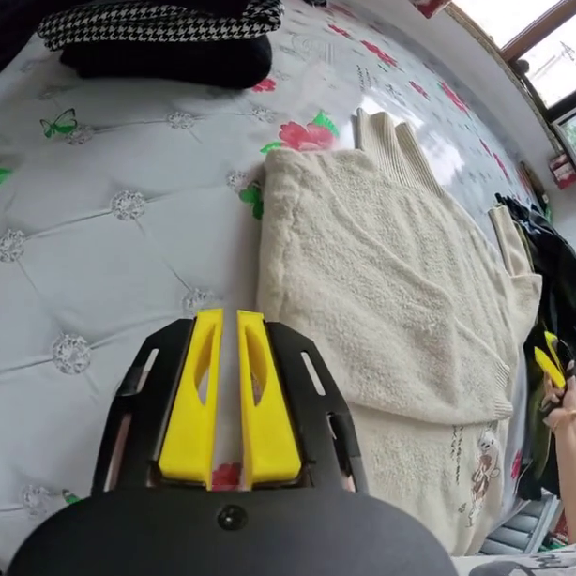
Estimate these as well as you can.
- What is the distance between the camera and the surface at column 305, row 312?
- It's about 24.3 centimeters away.
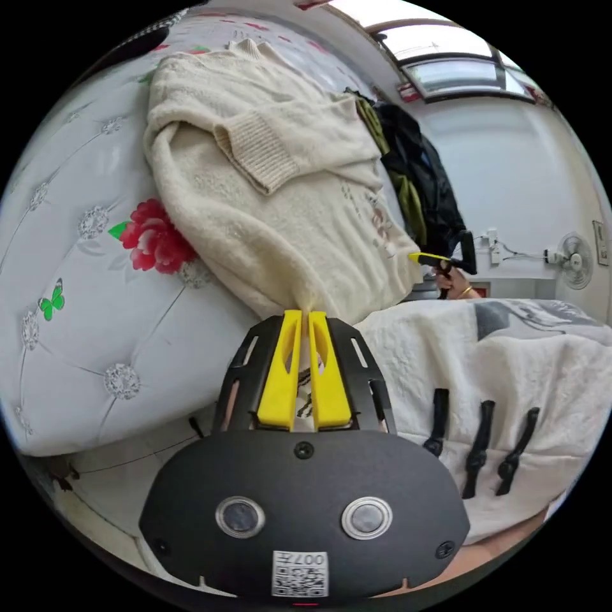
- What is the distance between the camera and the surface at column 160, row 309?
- It's about 13.5 centimeters away.
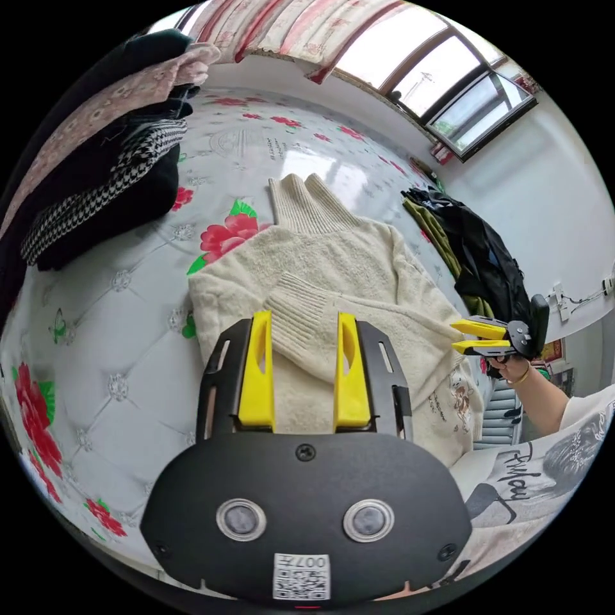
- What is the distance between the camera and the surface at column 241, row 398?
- It's about 6.8 centimeters away.
